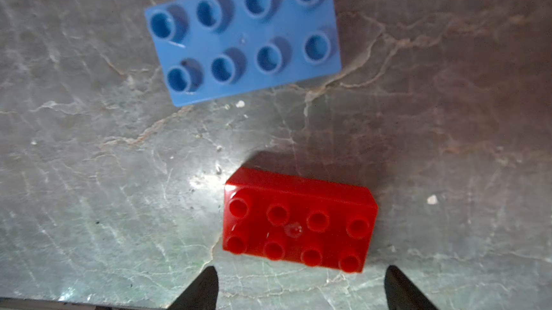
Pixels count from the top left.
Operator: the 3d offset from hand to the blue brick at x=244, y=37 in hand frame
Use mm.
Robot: Should be 20 millimetres to the left, 89 millimetres up and 21 millimetres forward.
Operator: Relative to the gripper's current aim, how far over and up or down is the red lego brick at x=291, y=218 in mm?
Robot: Move 5 millimetres to the left and 26 millimetres up.
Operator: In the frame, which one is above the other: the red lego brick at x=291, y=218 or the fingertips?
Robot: In the frame, the red lego brick at x=291, y=218 is above the fingertips.
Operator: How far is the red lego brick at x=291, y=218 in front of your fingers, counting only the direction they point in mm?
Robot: The red lego brick at x=291, y=218 is 8 millimetres ahead.
